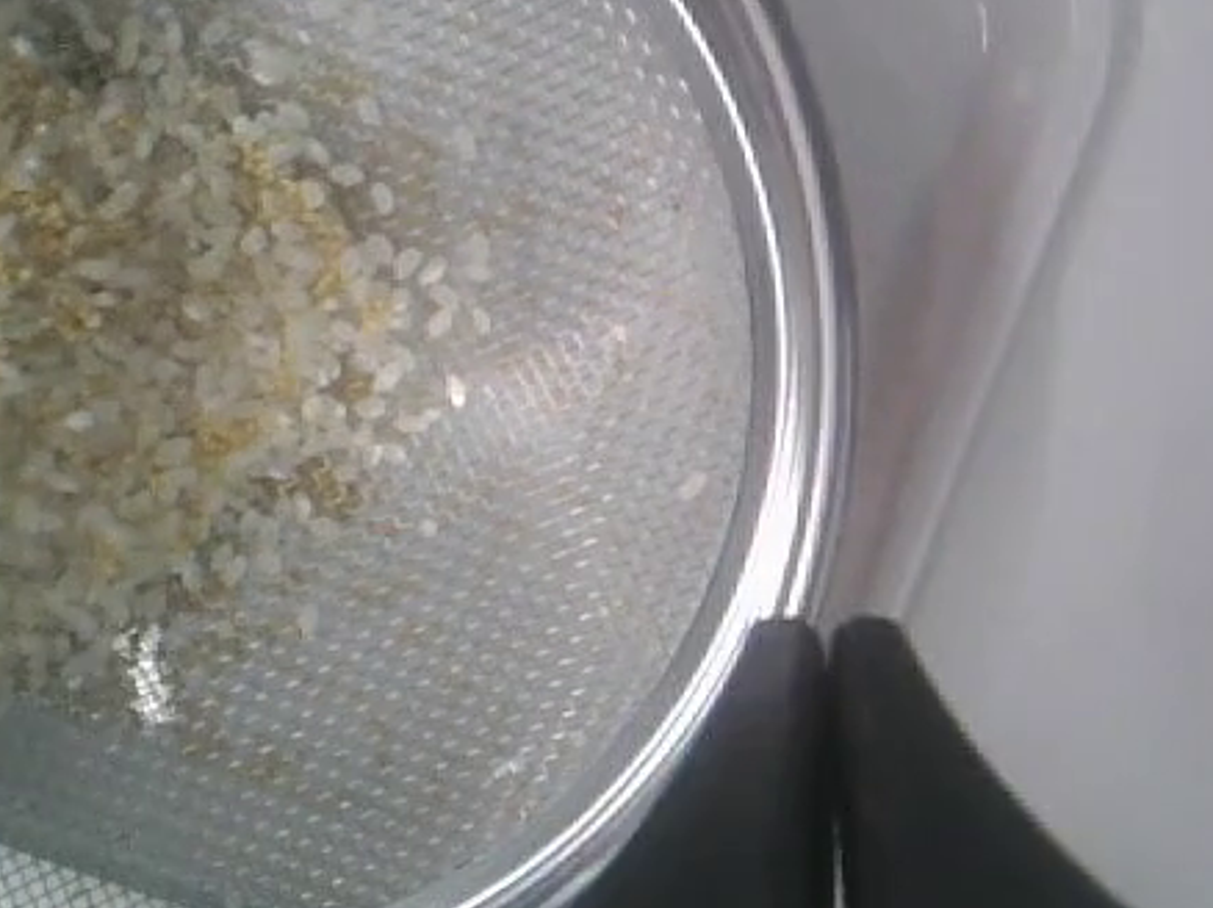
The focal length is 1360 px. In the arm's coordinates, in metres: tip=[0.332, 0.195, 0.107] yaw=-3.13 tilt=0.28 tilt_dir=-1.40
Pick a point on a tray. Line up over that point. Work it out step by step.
Tray: pixel (1006, 142)
Going straight down, the gripper lands at: (814, 579)
Offset right in the picture ≈ 0.029 m
Offset up in the picture ≈ 0.068 m
Picture right, in the arm's axes = (cos(yaw), sin(yaw)) = (cos(-3.13), sin(-3.13)) = (-1.000, -0.012)
Picture up, in the arm's axes = (-sin(yaw), cos(yaw)) = (0.012, -1.000)
Move = offset right * picture right + offset up * picture up = 0.029 * (-1.000, -0.012) + 0.068 * (0.012, -1.000) = (-0.028, -0.068) m
Target = tip + move = (0.332, 0.195) + (-0.028, -0.068) = (0.304, 0.127) m
Length of the move = sqrt((-0.028)^2 + (-0.068)^2) = 0.074 m
Lined up before moving (within 0.02 m)? 0.074 >= 0.02, so no
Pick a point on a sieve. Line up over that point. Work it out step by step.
Sieve: pixel (585, 557)
Going straight down, the gripper lands at: (814, 579)
Offset right in the picture ≈ -0.037 m
Offset up in the picture ≈ 0.000 m
Picture right, in the arm's axes = (cos(yaw), sin(yaw)) = (cos(-3.13), sin(-3.13)) = (-1.000, -0.012)
Picture up, in the arm's axes = (-sin(yaw), cos(yaw)) = (0.012, -1.000)
Move = offset right * picture right + offset up * picture up = -0.037 * (-1.000, -0.012) + 0.000 * (0.012, -1.000) = (0.037, 0.000) m
Target = tip + move = (0.332, 0.195) + (0.037, 0.000) = (0.369, 0.195) m
Length of the move = sqrt(0.037^2 + 0.000^2) = 0.037 m
Lined up before moving (within 0.02 m)? 0.037 >= 0.02, so no
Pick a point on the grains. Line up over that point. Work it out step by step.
Grains: pixel (139, 364)
Going straight down, the gripper lands at: (814, 579)
Offset right in the picture ≈ -0.104 m
Offset up in the picture ≈ 0.030 m
Picture right, in the arm's axes = (cos(yaw), sin(yaw)) = (cos(-3.13), sin(-3.13)) = (-1.000, -0.012)
Picture up, in the arm's axes = (-sin(yaw), cos(yaw)) = (0.012, -1.000)
Move = offset right * picture right + offset up * picture up = -0.104 * (-1.000, -0.012) + 0.030 * (0.012, -1.000) = (0.104, -0.029) m
Target = tip + move = (0.332, 0.195) + (0.104, -0.029) = (0.436, 0.166) m
Length of the move = sqrt(0.104^2 + (-0.029)^2) = 0.108 m
Lined up before moving (within 0.02 m)? 0.108 >= 0.02, so no
